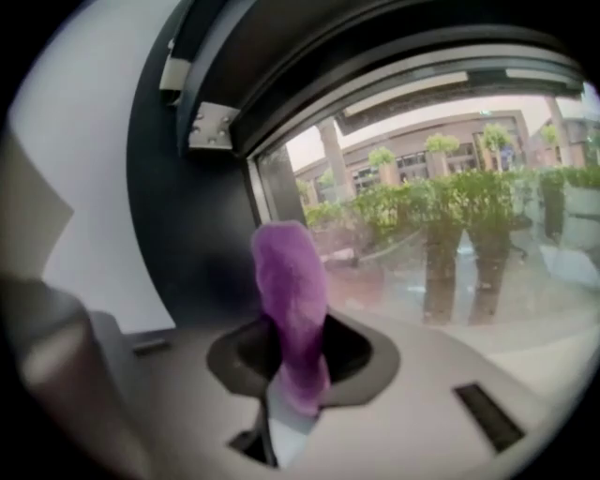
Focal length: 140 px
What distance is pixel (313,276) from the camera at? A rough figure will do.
85 mm
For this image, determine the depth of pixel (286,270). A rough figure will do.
83 mm
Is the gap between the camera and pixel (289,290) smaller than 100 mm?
yes
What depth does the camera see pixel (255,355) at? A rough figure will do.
61 mm
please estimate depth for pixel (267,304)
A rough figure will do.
80 mm
